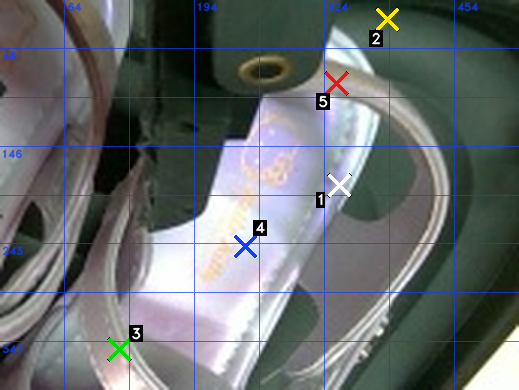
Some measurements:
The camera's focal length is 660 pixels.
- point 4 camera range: 17.3 centimetres.
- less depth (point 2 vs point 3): Point 3.
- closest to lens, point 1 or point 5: Point 5.
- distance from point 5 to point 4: 7.7 centimetres.
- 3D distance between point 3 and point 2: 10.8 centimetres.
